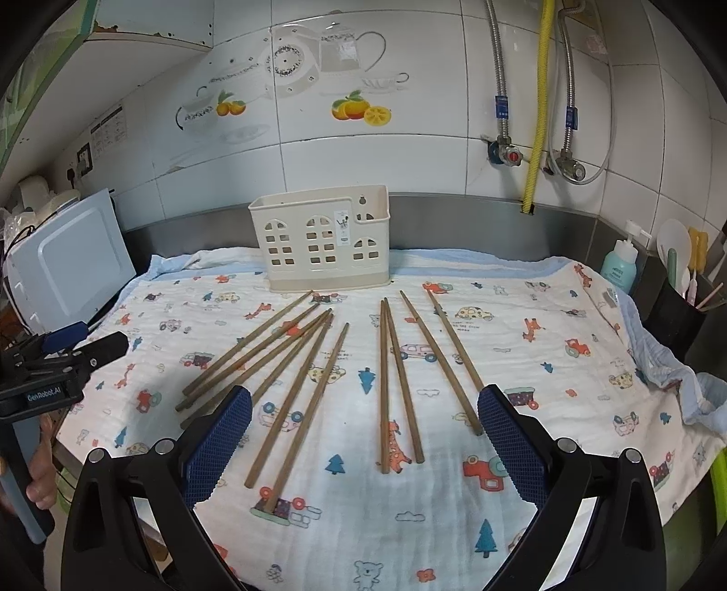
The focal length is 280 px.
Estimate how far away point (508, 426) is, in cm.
7.8
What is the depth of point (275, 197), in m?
0.39
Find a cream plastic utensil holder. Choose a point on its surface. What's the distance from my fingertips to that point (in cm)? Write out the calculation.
Where the fingertips would meet: pixel (365, 386), depth: about 12.9 cm
Cream plastic utensil holder: pixel (319, 238), depth: about 37.5 cm
Ahead = object depth - fingertip depth = 37.5 - 12.9 = 24.6 cm
Right of the fingertips: about -6.1 cm
Down from the fingertips: about -13.4 cm
Straight-line distance = sqrt(ahead^2 + right^2 + down^2) = sqrt(24.6^2 + (-6.1)^2 + (-13.4)^2) = 28.7 cm
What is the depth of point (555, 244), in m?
0.46
